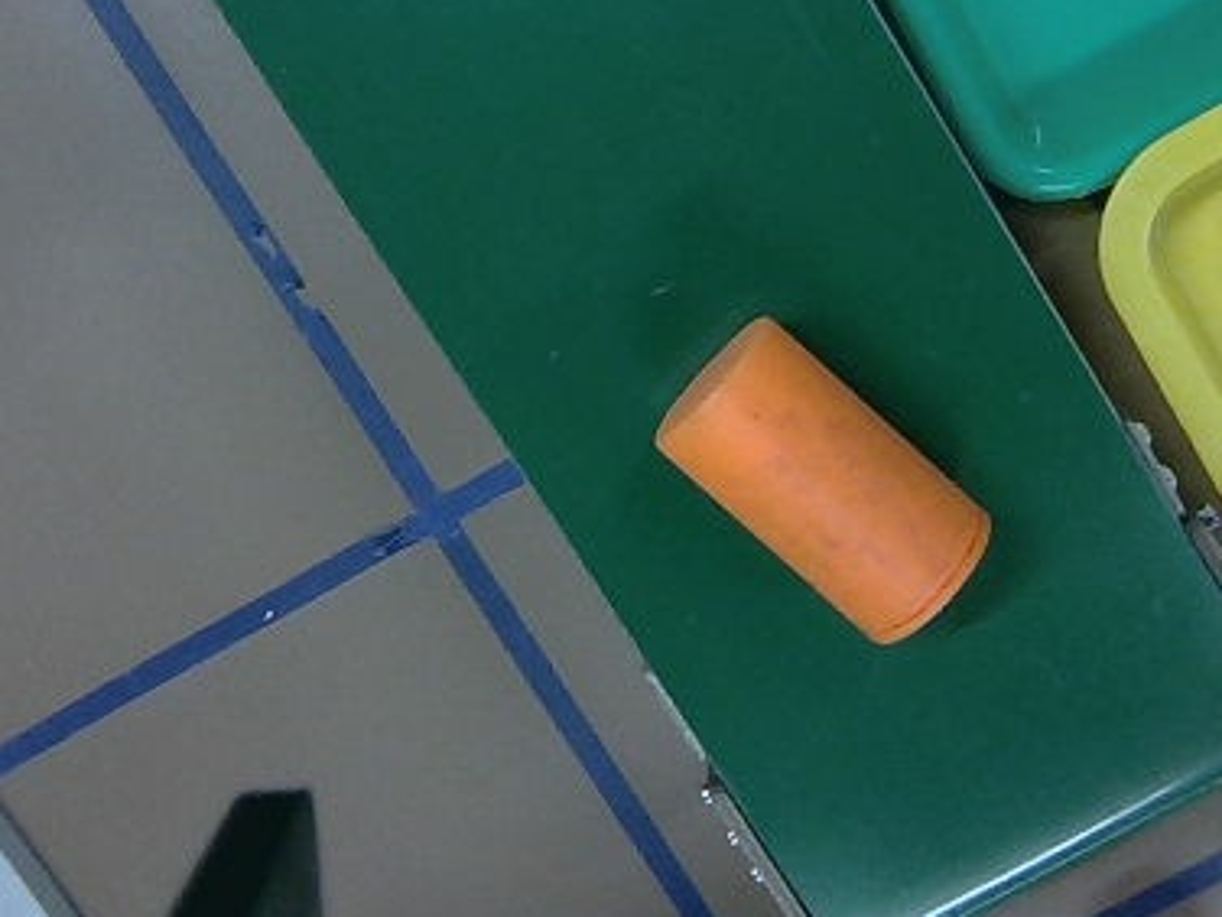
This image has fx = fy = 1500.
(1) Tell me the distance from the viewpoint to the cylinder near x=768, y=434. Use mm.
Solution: 396 millimeters
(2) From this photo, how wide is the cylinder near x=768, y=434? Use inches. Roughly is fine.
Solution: 2 inches
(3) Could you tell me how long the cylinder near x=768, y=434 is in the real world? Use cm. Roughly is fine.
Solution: 9 centimeters
